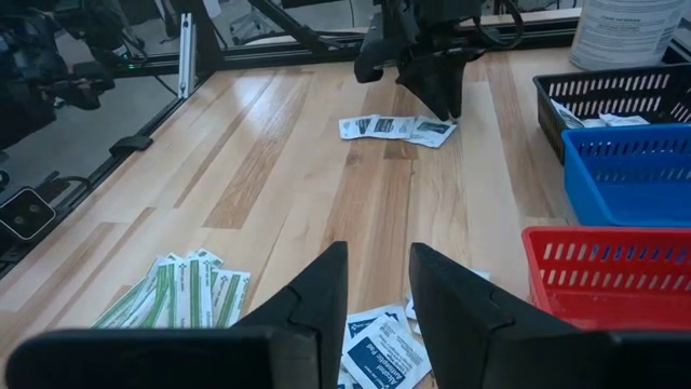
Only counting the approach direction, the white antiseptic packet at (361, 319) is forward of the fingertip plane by 111 mm.
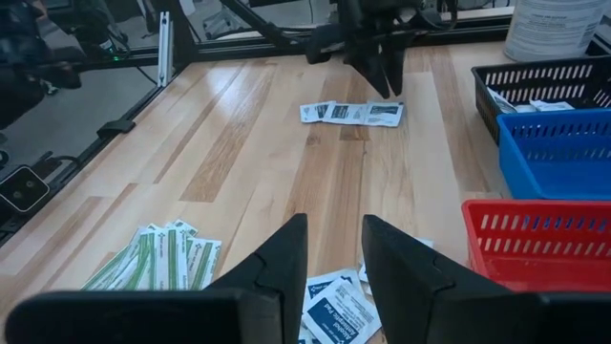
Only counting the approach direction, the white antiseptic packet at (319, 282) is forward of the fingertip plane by 111 mm.
